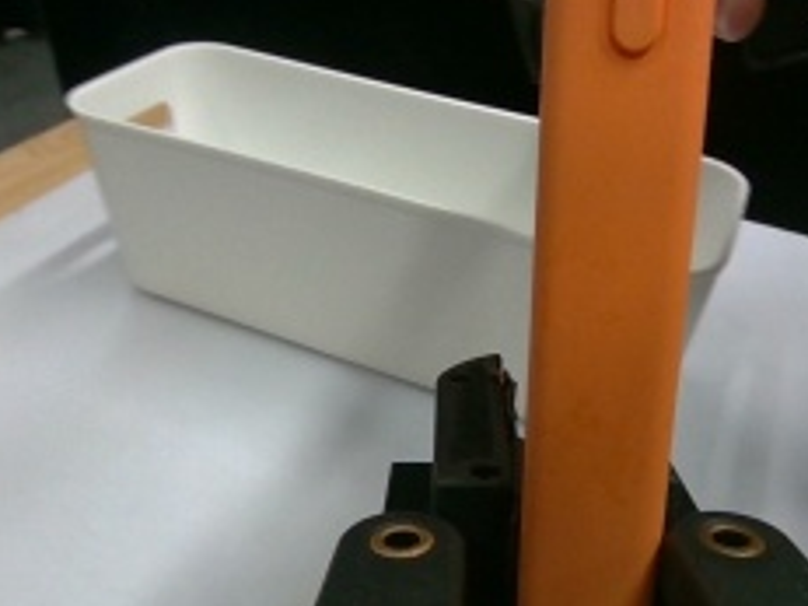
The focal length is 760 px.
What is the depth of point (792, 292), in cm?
42.6
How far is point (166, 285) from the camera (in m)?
0.360
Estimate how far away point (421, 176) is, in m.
0.368
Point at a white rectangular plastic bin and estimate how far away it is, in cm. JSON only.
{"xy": [320, 194], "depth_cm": 28.7}
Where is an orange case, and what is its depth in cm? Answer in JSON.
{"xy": [627, 22], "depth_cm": 6.1}
